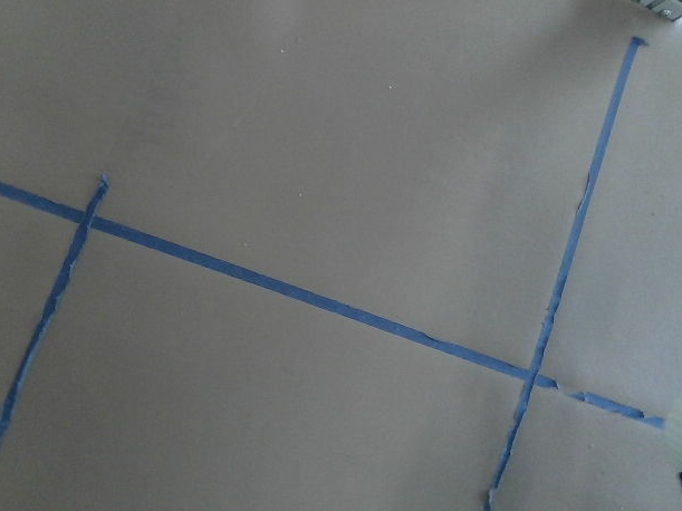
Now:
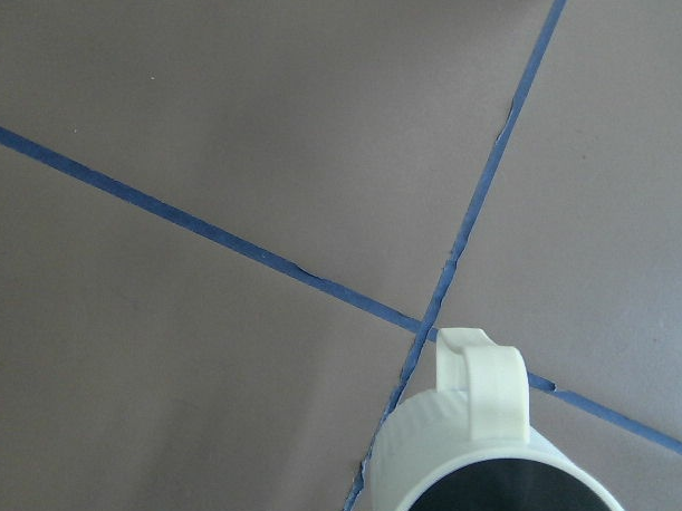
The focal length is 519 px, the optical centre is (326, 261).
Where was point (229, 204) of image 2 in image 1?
[366, 289]
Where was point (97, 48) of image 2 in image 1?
[255, 175]
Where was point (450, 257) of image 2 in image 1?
[547, 312]
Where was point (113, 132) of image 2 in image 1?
[273, 241]
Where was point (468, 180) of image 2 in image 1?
[557, 246]
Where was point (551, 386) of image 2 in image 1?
[640, 414]
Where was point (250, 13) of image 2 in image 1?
[370, 131]
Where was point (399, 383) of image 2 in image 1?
[513, 423]
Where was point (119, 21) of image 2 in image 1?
[270, 151]
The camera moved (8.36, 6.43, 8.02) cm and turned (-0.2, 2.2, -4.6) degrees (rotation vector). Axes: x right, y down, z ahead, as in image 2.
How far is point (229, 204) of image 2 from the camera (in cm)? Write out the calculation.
Match in image 1: (366, 289)
Lens distortion: small
Corrected for the turn = (366, 289) rotated by (0.2, -2.2, 4.6) degrees = (344, 289)
Shift in x = 344 - 229 = 115 px
Pixels from centre = 344 - 326 = 18 px
Depth = (focal length * move right - pixels from centre * move ahead) / shift = (519 * 8.36 - 18 * 8.02) / 115 = (4338.84 - 144.36) / 115 = 4194.48 / 115 = 36.5 cm
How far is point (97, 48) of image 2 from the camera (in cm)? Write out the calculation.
Match in image 1: (255, 175)
Lens distortion: small
Corrected for the turn = (255, 175) rotated by (0.2, -2.2, 4.6) degrees = (242, 166)
Shift in x = 242 - 97 = 145 px
Pixels from centre = 242 - 326 = -84 px
Depth = (focal length * move right - pixels from centre * move ahead) / shift = (519 * 8.36 - (-84) * 8.02) / 145 = (4338.84 - (-673.68)) / 145 = 5012.52 / 145 = 34.6 cm
